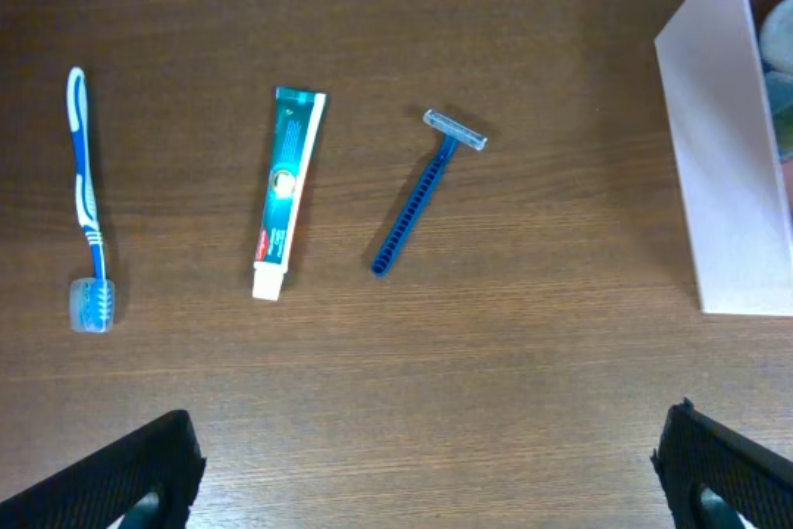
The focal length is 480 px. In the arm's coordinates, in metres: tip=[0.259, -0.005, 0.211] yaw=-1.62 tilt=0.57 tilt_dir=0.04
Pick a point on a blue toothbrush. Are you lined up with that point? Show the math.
Blue toothbrush: at (90, 288)
Going straight down, the gripper lands at: (449, 353)
Gap right in the image ≈ -0.240 m
Gap up in the image ≈ 0.041 m
Image right, in the arm's axes = (cos(yaw), sin(yaw)) = (cos(-1.62), sin(-1.62)) = (-0.049, -0.999)
Image up, in the arm's axes = (-sin(yaw), cos(yaw)) = (0.999, -0.049)
Move = gap right × image right + gap up × image up = -0.240 × (-0.049, -0.999) + 0.041 × (0.999, -0.049) = (0.053, 0.238) m
Target = tip + move = (0.259, -0.005) + (0.053, 0.238) = (0.312, 0.233) m
Distance to move = √(0.053² + 0.238²) = 0.244 m
Lined up (within 0.02 m)? 0.244 ≥ 0.02, so no
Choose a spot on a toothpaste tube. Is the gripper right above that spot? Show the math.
Toothpaste tube: at (300, 105)
Going straight down, the gripper lands at: (449, 353)
Gap right in the image ≈ -0.102 m
Gap up in the image ≈ 0.168 m
Image right, in the arm's axes = (cos(yaw), sin(yaw)) = (cos(-1.62), sin(-1.62)) = (-0.049, -0.999)
Image up, in the arm's axes = (-sin(yaw), cos(yaw)) = (0.999, -0.049)
Move = gap right × image right + gap up × image up = -0.102 × (-0.049, -0.999) + 0.168 × (0.999, -0.049) = (0.173, 0.094) m
Target = tip + move = (0.259, -0.005) + (0.173, 0.094) = (0.432, 0.089) m
Distance to move = √(0.173² + 0.094²) = 0.197 m
Lined up (within 0.02 m)? 0.197 ≥ 0.02, so no
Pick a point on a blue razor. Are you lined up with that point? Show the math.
Blue razor: at (436, 119)
Going straight down, the gripper lands at: (449, 353)
Gap right in the image ≈ -0.008 m
Gap up in the image ≈ 0.154 m
Image right, in the arm's axes = (cos(yaw), sin(yaw)) = (cos(-1.62), sin(-1.62)) = (-0.049, -0.999)
Image up, in the arm's axes = (-sin(yaw), cos(yaw)) = (0.999, -0.049)
Move = gap right × image right + gap up × image up = -0.008 × (-0.049, -0.999) + 0.154 × (0.999, -0.049) = (0.154, 0.000) m
Target = tip + move = (0.259, -0.005) + (0.154, 0.000) = (0.413, -0.005) m
Distance to move = √(0.154² + 0.000²) = 0.154 m
Lined up (within 0.02 m)? 0.154 ≥ 0.02, so no
